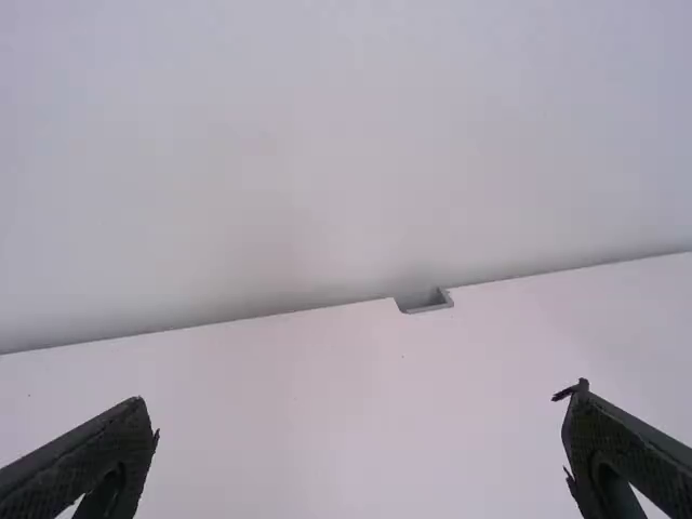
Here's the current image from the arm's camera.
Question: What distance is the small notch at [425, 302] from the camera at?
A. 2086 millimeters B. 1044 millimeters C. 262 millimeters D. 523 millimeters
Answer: D.

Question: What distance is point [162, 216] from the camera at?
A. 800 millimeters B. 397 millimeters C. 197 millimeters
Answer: B.

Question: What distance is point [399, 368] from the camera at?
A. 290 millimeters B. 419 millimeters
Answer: B.

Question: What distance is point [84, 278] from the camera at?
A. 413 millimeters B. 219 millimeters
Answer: A.

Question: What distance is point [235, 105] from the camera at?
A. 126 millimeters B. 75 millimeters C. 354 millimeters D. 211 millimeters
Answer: C.

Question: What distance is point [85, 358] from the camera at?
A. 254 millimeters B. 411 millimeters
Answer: B.

